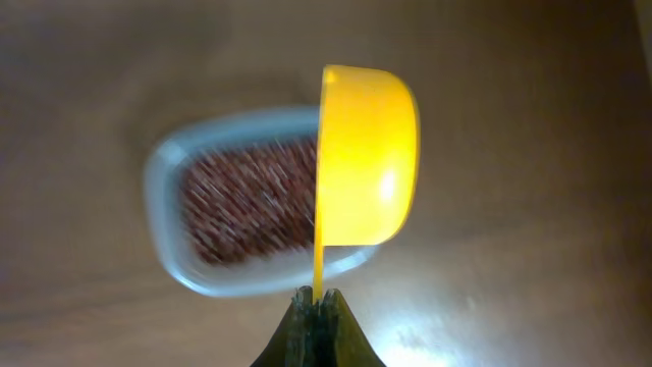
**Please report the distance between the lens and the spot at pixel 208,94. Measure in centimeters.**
~29.8 centimeters.

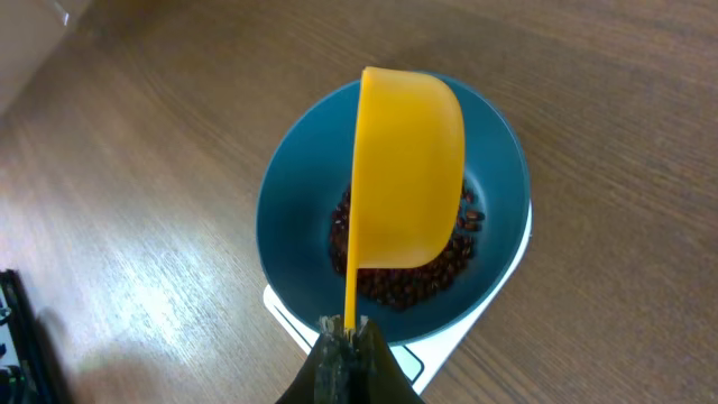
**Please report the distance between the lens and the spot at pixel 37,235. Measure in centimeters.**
~52.7 centimeters.

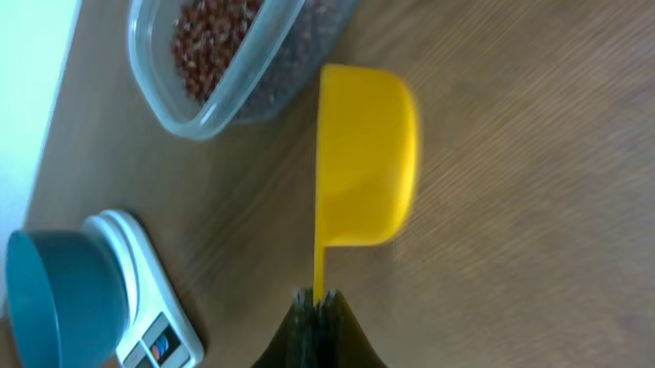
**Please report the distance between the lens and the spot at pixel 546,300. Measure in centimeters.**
~16.0 centimeters.

